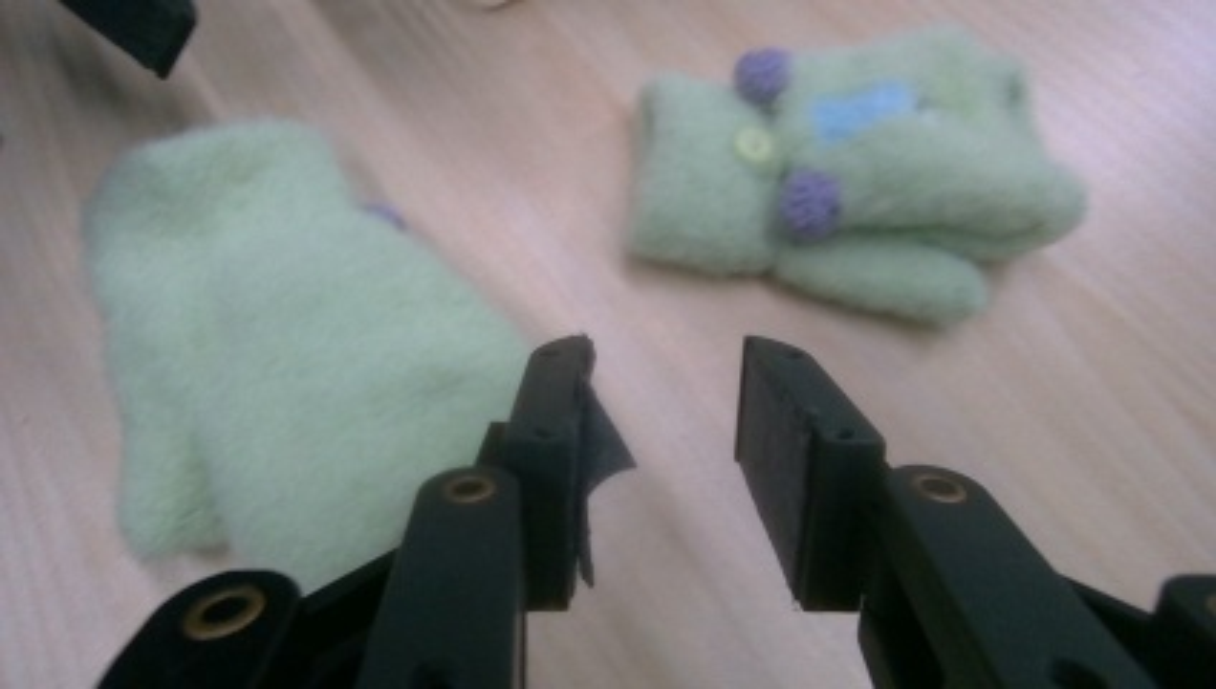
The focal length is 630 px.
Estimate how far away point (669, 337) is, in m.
0.156
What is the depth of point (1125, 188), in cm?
18.6
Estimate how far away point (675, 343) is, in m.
0.156
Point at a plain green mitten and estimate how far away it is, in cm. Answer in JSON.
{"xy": [314, 360], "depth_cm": 12.0}
